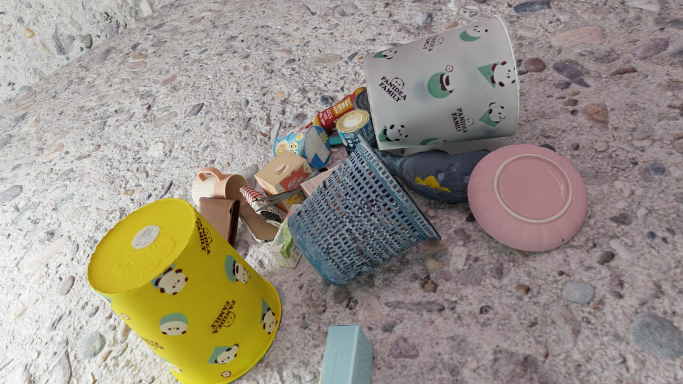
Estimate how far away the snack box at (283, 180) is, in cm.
104.9
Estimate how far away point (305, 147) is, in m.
1.082
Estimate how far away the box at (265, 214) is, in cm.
103.7
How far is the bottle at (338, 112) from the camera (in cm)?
117.3
